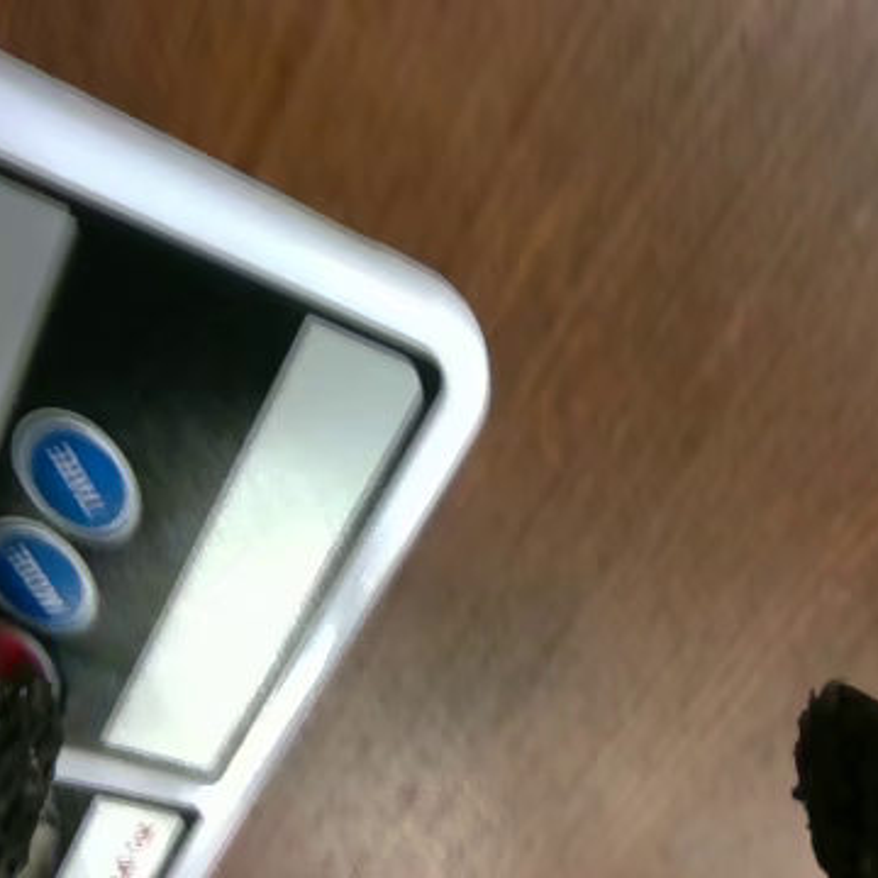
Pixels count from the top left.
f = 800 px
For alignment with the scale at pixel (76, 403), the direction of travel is left.
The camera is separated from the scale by 8.1 centimetres.
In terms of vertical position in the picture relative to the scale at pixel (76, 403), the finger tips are further down.
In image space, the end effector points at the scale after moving up.
